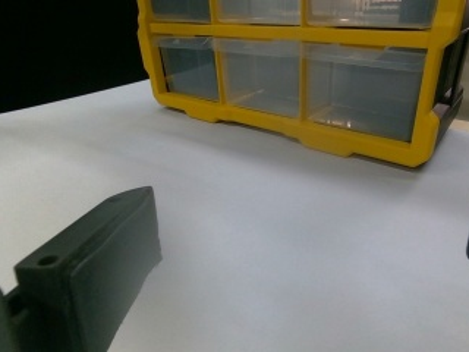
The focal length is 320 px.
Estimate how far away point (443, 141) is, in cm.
34.9
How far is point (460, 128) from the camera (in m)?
0.380
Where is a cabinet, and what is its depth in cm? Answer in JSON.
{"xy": [304, 75], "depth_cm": 32.4}
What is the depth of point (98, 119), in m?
0.443
